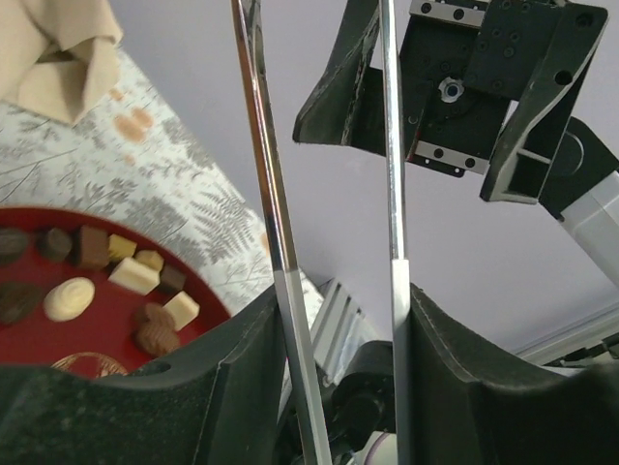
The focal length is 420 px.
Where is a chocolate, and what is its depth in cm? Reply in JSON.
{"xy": [2, 242], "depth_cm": 28.8}
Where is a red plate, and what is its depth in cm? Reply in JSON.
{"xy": [87, 343], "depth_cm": 31.4}
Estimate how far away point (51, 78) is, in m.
0.411
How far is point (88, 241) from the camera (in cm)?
34.4
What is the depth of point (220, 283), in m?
0.484
